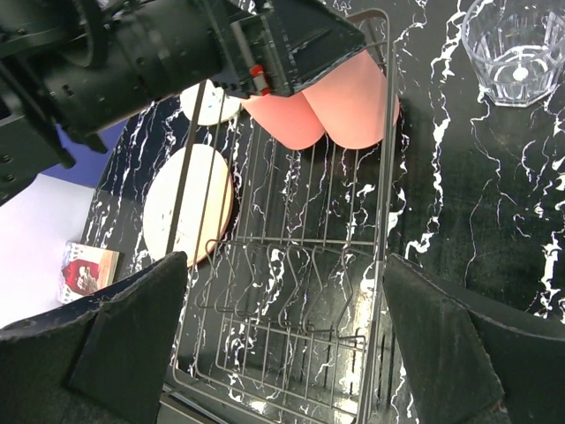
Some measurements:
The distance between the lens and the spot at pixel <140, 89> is 21.6 centimeters.
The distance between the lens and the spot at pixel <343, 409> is 36.4 centimeters.
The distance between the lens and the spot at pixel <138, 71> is 20.9 centimeters.
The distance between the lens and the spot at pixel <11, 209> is 66.7 centimeters.
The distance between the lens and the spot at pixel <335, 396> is 37.3 centimeters.
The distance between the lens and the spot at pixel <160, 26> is 20.8 centimeters.
